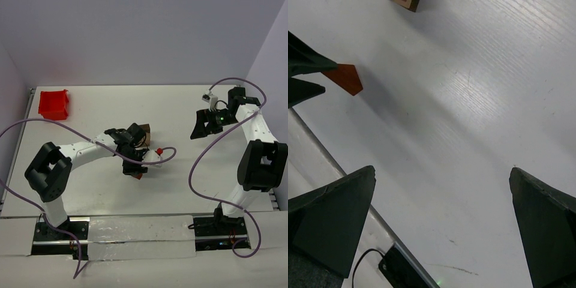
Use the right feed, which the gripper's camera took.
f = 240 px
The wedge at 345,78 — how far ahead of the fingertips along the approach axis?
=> 8.8 in
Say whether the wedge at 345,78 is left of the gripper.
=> yes
